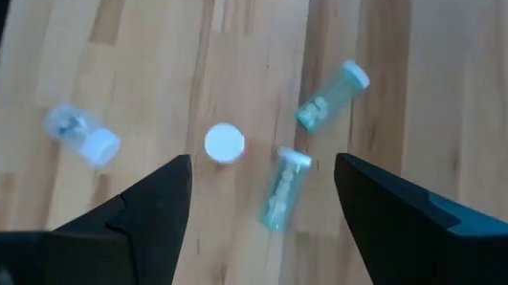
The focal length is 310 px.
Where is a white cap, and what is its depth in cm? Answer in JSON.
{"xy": [225, 140], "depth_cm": 21.7}
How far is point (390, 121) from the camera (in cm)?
26.0
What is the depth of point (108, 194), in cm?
28.4
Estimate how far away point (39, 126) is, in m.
0.304
